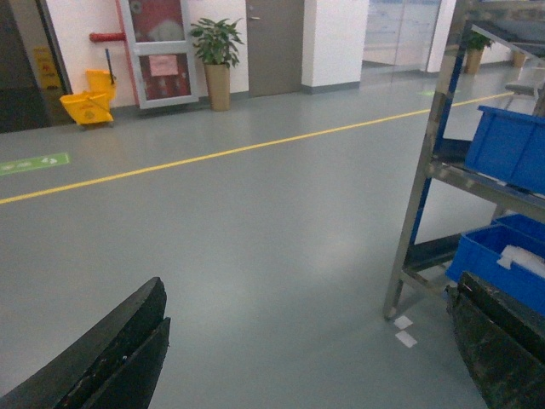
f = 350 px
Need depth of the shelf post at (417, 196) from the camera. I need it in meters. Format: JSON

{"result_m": 1.069}

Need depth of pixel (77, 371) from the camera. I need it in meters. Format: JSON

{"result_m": 0.066}

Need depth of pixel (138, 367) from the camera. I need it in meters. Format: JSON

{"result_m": 0.082}

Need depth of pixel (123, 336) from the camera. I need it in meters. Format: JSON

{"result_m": 0.076}

